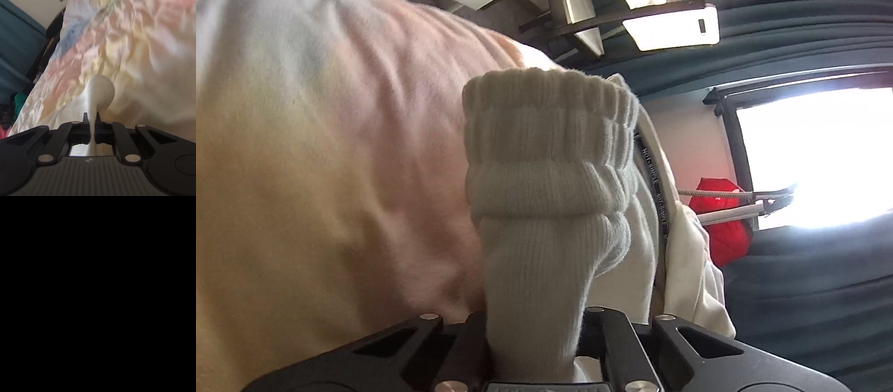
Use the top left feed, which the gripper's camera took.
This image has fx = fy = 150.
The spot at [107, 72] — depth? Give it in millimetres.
About 295 millimetres from the camera.
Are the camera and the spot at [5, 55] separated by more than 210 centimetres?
no
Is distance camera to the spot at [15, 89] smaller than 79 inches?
yes
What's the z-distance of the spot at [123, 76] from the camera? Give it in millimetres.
The camera is 246 millimetres from the spot at [123, 76].
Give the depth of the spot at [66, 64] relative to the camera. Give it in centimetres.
Estimated at 50.5 centimetres.
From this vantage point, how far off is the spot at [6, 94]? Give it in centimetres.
141.8 centimetres or so.
